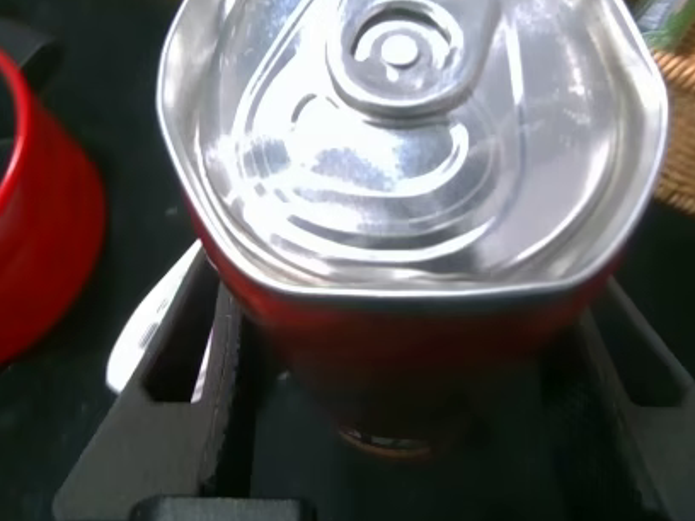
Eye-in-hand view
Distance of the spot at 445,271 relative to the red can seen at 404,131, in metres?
0.021 m
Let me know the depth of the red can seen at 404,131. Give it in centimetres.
8.0 cm
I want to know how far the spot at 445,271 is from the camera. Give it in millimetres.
75 mm
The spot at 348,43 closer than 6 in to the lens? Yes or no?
Yes
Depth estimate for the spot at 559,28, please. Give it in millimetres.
87 mm
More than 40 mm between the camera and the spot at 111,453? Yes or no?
Yes
